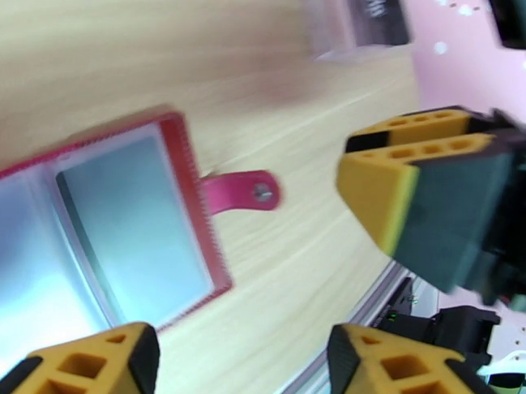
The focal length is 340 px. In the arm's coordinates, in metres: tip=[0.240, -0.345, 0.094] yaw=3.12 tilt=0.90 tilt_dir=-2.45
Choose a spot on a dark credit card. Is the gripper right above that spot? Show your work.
Dark credit card: pixel (372, 0)
Where the gripper would land: (125, 282)
Offset right in the image ≈ 0.192 m
Offset up in the image ≈ 0.211 m
Image right, in the arm's axes = (cos(yaw), sin(yaw)) = (cos(3.12), sin(3.12)) = (-1.000, 0.022)
Image up, in the arm's axes = (-sin(yaw), cos(yaw)) = (-0.022, -1.000)
Move = offset right · image right + offset up · image up = 0.192 · (-1.000, 0.022) + 0.211 · (-0.022, -1.000) = (-0.197, -0.207) m
Goal = tip + move = (0.240, -0.345) + (-0.197, -0.207) = (0.043, -0.552) m
Distance to move = √((-0.197)² + (-0.207)²) = 0.286 m
Lined up (within 0.02 m)? 0.286 ≥ 0.02, so no
